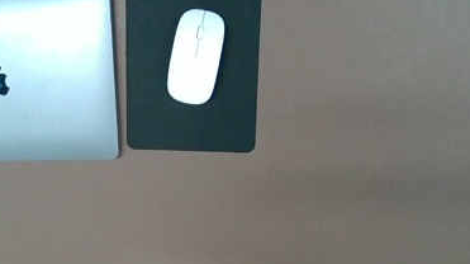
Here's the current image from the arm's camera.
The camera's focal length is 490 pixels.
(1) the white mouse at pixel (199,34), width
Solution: 0.059 m
